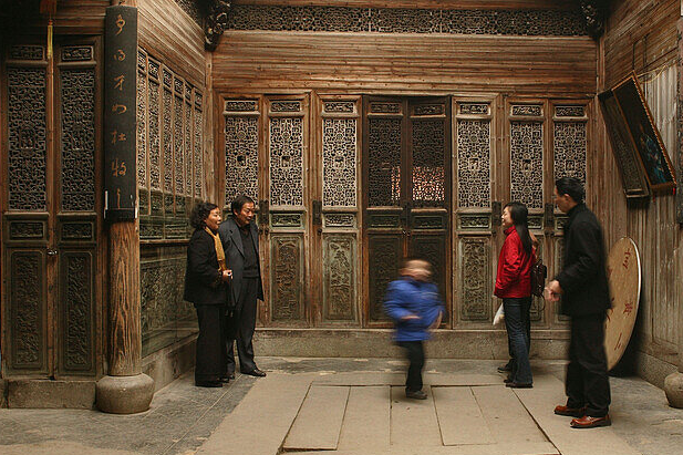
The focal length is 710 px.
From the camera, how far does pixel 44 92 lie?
579 cm

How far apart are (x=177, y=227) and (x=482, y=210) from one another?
10.7 ft

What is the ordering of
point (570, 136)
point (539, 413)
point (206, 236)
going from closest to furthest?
point (539, 413) → point (206, 236) → point (570, 136)

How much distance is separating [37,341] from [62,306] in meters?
0.33

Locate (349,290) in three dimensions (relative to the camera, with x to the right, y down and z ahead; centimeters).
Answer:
(10, 70, 806)

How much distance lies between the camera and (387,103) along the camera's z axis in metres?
8.03

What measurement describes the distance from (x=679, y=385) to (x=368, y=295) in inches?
140

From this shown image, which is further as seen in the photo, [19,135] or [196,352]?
[196,352]

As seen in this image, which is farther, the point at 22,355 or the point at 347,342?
the point at 347,342

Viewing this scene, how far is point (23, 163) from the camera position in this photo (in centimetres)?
583

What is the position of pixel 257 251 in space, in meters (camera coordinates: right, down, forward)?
(-0.80, 0.23, 7.01)

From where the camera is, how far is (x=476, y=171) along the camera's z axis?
26.2ft

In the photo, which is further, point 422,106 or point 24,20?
point 422,106

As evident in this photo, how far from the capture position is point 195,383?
6.61 meters

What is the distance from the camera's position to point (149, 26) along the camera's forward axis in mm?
6285

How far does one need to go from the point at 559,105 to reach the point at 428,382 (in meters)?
3.55

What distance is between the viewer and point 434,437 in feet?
16.1

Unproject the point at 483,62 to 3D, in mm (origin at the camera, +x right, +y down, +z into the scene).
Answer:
(1623, -1888, 7945)

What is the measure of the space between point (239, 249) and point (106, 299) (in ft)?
4.63

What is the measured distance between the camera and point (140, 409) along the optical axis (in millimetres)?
5665

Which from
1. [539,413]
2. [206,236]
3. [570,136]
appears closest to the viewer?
[539,413]

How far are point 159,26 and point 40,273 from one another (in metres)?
2.40

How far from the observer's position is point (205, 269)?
637 centimetres
